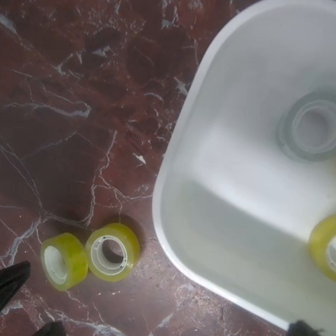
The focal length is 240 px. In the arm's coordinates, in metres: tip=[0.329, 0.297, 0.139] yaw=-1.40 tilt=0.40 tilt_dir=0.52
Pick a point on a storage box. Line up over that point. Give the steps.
Storage box: at (193, 102)
Spot straight below the gripper: (188, 274)
Gap right in the picture ≈ 0.002 m
Gap up in the picture ≈ 0.100 m
Picture right, in the arm's axes = (cos(yaw), sin(yaw)) = (cos(-1.40), sin(-1.40)) = (0.170, -0.985)
Picture up, in the arm's axes = (-sin(yaw), cos(yaw)) = (0.985, 0.170)
Move = gap right · picture right + gap up · picture up = 0.002 · (0.170, -0.985) + 0.100 · (0.985, 0.170) = (0.099, 0.015) m
New position = tip + move = (0.329, 0.297) + (0.099, 0.015) = (0.428, 0.312) m
Distance to move = √(0.099² + 0.015²) = 0.100 m
Lined up already (within 0.02 m)? 0.100 ≥ 0.02, so no
